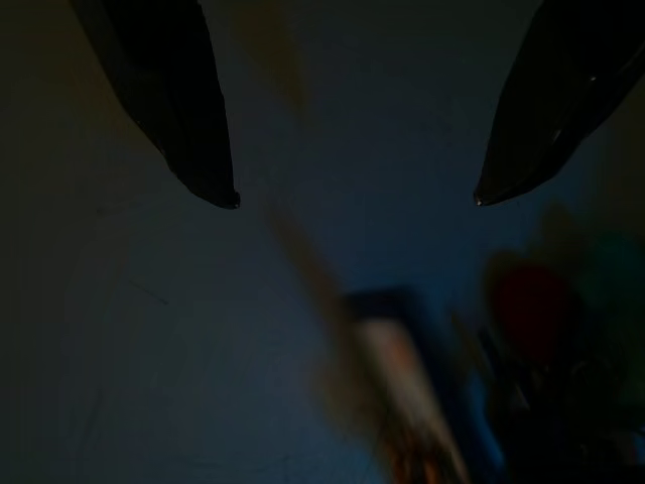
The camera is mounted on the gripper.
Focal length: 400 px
From where the picture was taken, the surface at (321, 248) is about 21 cm away.
From where the picture was taken, the surface at (415, 289) is about 22 cm away.
From where the picture was taken, the surface at (407, 278) is about 22 cm away.
From where the picture was taken, the surface at (482, 312) is about 23 cm away.
From where the picture was taken, the surface at (302, 256) is about 21 cm away.
From where the picture was taken, the surface at (476, 304) is about 23 cm away.
